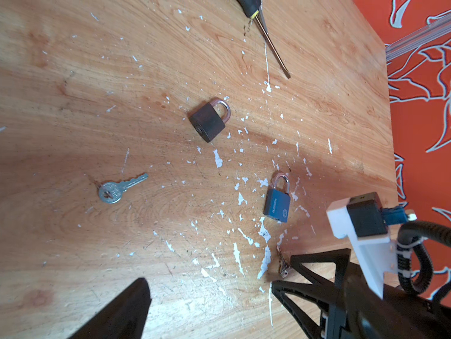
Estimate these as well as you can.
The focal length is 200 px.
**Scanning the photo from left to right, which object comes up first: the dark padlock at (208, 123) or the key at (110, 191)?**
the key

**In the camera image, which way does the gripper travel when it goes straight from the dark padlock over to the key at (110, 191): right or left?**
left

